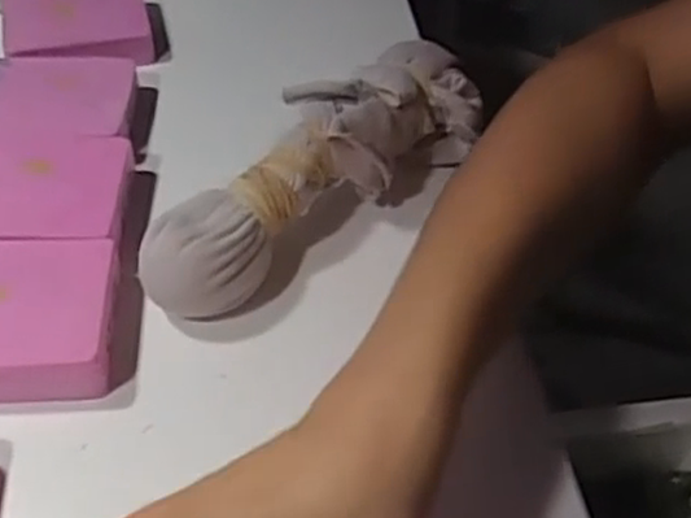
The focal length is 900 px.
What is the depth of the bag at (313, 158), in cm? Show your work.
Endpoints: (140, 283), (457, 62)
Actual size ≈ 15.3 cm
Size in pixels = √((457 − 140)² + (283 − 62)²) = 386 px
Distance = focal length × actual size ÷ size in pixels = 900 × 15.3 ÷ 386 = 35.7 cm
